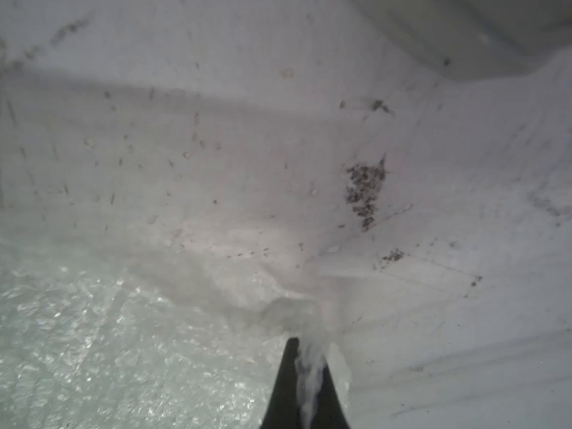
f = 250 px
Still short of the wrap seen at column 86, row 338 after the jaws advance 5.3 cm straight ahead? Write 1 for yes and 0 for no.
0
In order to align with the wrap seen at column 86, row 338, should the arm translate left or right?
Left
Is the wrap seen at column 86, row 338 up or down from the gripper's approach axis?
Down
